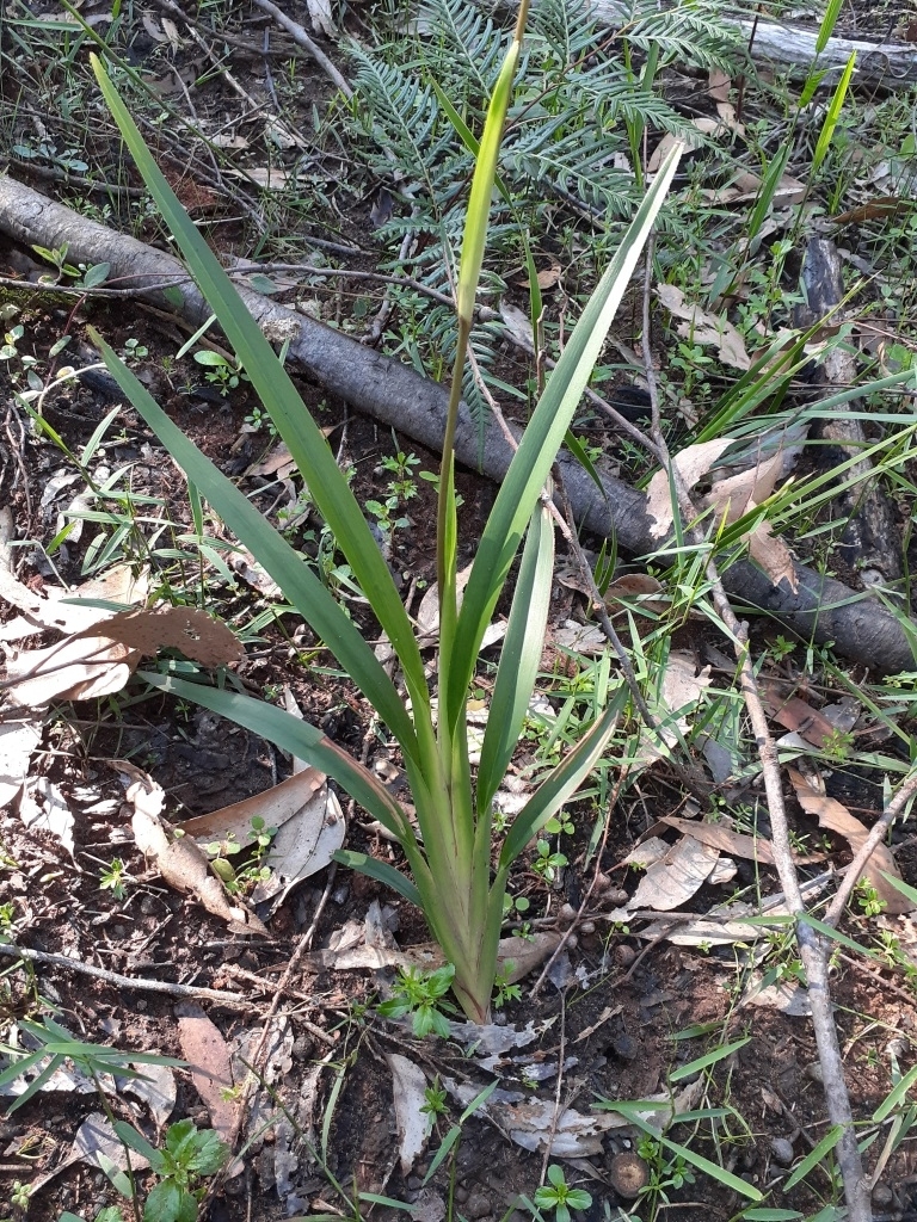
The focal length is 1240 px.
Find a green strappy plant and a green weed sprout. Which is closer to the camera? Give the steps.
Green strappy plant: pixel (518, 513), depth ≈ 60.1 cm
Green weed sprout: pixel (422, 1000), depth ≈ 66.4 cm
Compare the depths: 60.1 < 66.4
Closer to the camera: green strappy plant
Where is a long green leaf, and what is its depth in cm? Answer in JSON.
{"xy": [282, 407], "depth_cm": 57.5}
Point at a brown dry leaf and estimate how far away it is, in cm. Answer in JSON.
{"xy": [567, 1121], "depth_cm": 68.1}
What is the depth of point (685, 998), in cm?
73.1
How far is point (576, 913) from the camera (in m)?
0.751
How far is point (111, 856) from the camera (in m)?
0.745
